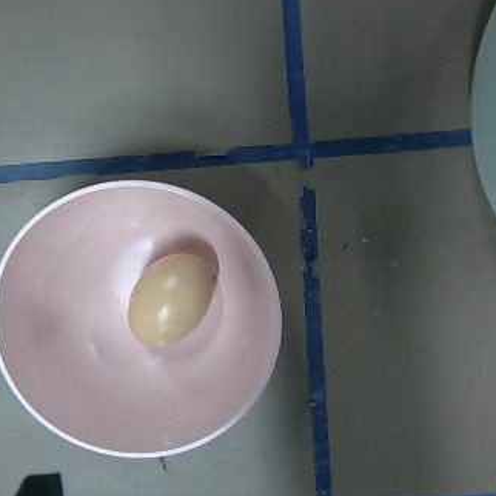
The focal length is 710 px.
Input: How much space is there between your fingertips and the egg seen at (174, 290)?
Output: 223 millimeters
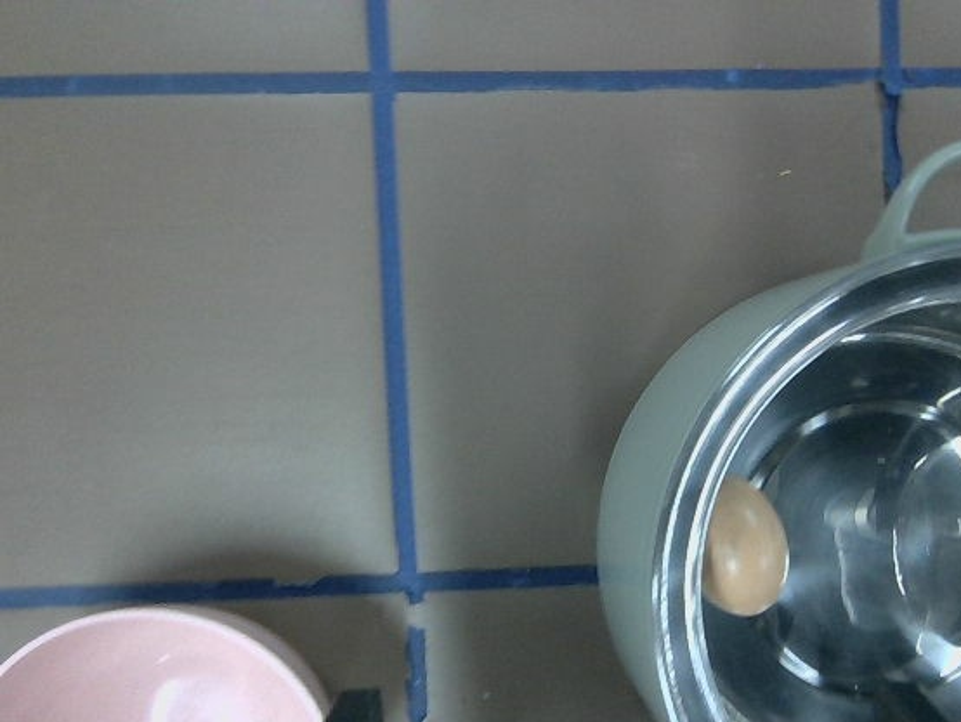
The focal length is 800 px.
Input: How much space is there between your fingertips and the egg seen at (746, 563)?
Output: 166 millimeters
